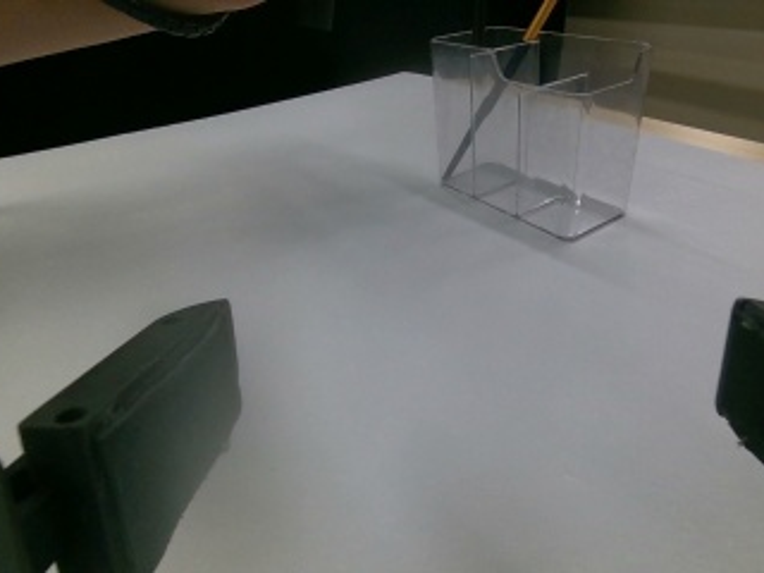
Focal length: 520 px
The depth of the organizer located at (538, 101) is 28.0 cm.
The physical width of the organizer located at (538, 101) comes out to 13.0 cm.
